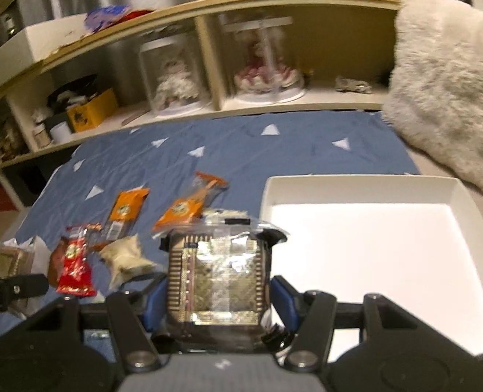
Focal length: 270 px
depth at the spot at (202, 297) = 5 inches
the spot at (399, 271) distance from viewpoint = 12 inches
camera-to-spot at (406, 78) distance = 18 inches
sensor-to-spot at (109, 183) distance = 20 inches
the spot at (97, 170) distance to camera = 22 inches
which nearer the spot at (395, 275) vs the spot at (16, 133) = the spot at (395, 275)
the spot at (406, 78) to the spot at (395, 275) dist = 16 inches
